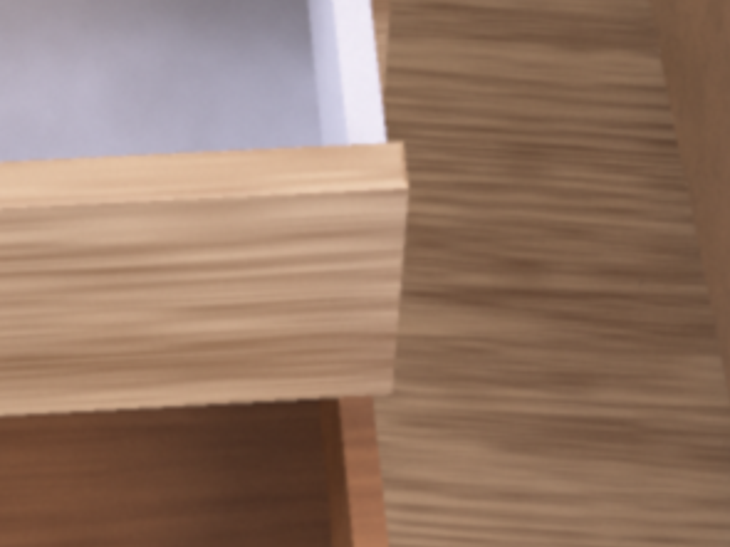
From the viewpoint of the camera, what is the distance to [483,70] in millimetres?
1014

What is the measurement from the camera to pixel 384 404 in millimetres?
940

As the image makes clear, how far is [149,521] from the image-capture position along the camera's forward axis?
2.628 feet

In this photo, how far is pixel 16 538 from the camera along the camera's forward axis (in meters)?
0.797
